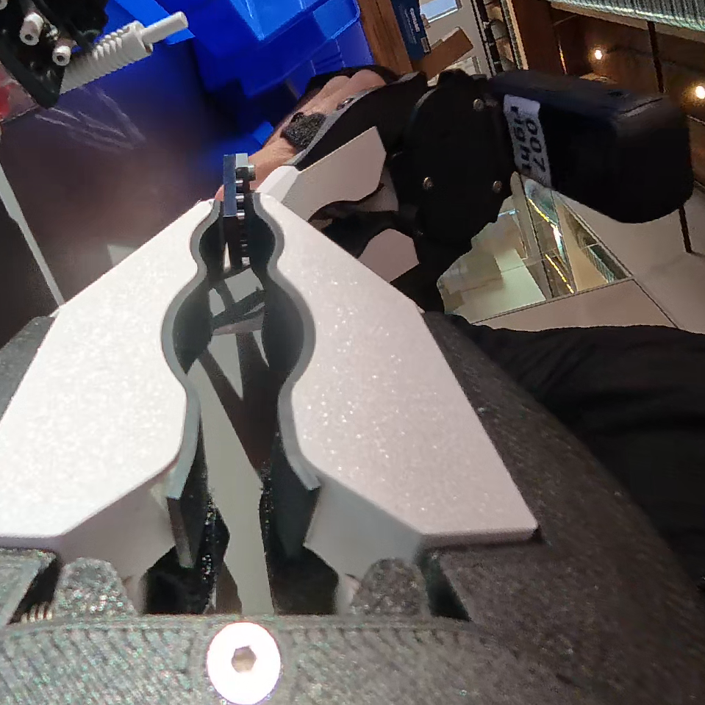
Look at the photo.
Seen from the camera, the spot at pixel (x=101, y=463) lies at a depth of 3 in.
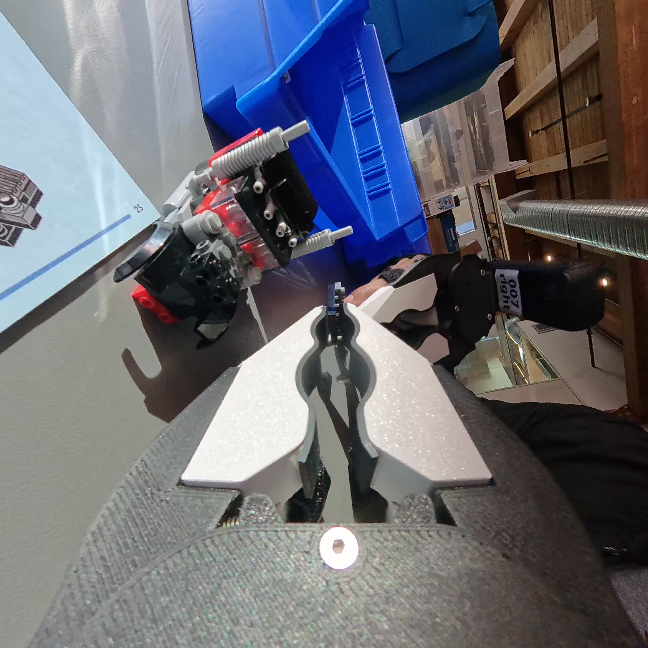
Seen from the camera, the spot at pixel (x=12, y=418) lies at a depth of 3 in.
